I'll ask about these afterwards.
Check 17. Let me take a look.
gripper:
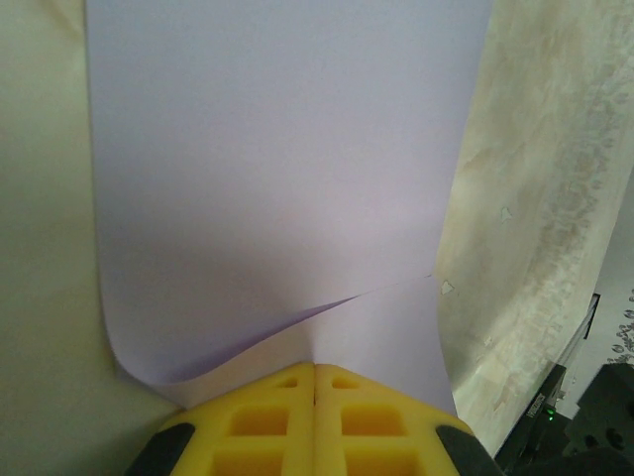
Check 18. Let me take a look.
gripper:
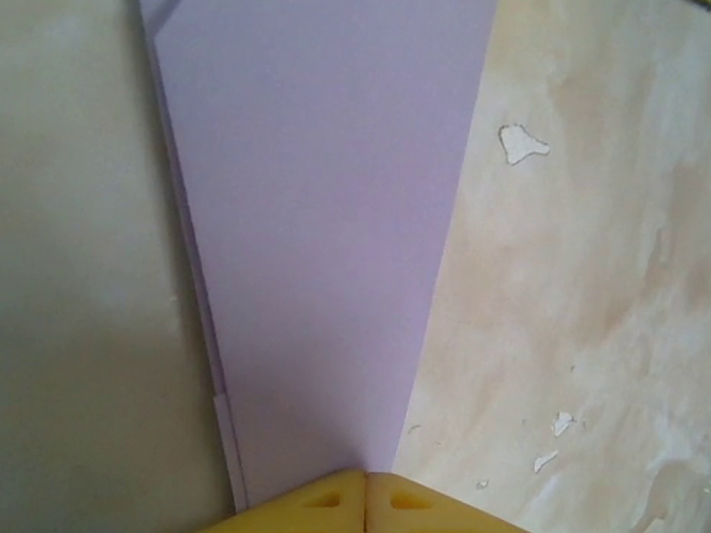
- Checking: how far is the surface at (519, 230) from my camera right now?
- about 11.1 cm
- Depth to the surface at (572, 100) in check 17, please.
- about 19.8 cm
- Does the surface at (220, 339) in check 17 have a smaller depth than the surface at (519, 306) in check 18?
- yes
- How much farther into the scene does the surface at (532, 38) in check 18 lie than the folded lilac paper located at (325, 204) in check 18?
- about 2.6 cm
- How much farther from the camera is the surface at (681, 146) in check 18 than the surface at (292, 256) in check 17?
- 7.5 cm
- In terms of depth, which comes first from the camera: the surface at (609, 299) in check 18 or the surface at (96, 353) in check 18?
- the surface at (96, 353) in check 18
